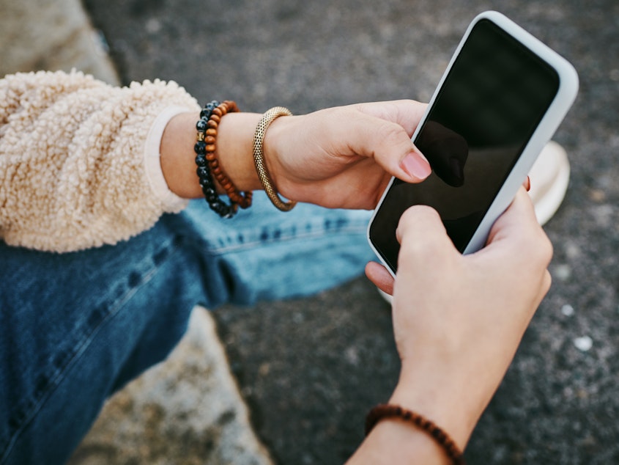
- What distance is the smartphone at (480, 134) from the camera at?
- 34.7 centimeters from the camera.
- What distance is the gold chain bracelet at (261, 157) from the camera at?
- 39.9 centimeters from the camera.
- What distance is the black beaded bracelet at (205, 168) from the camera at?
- 39.8 centimeters from the camera.
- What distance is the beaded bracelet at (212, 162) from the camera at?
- 40.1 centimeters from the camera.
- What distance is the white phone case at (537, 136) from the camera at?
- 31.8 centimeters from the camera.
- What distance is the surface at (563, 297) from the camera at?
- 55.0 centimeters from the camera.
